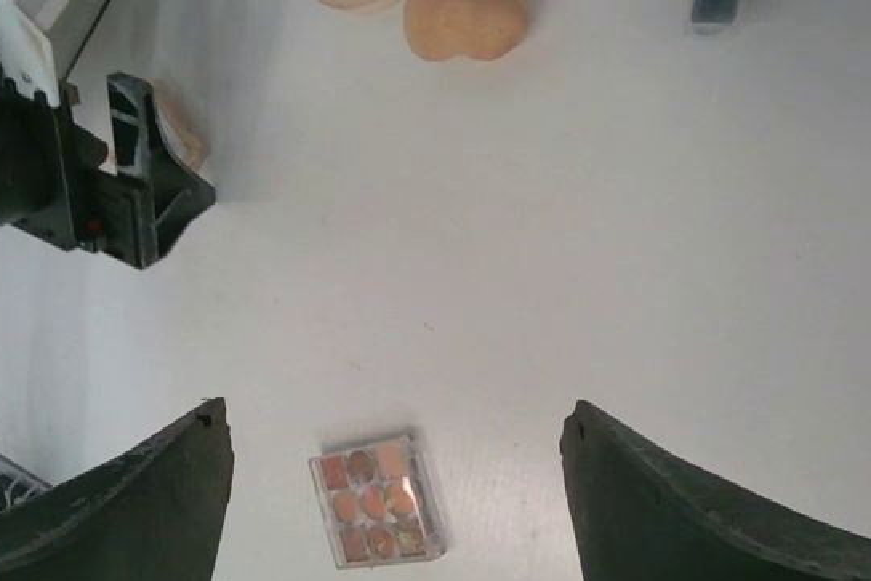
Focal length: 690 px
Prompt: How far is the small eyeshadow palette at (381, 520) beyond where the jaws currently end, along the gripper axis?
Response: Approximately 7.5 cm.

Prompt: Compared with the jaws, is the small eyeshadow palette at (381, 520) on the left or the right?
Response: I'm going with left.

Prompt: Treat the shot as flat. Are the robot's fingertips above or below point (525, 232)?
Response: In the shot, the robot's fingertips are below point (525, 232).

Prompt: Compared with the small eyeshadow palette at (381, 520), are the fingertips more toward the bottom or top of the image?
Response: The fingertips are closer to the top edge than the small eyeshadow palette at (381, 520).

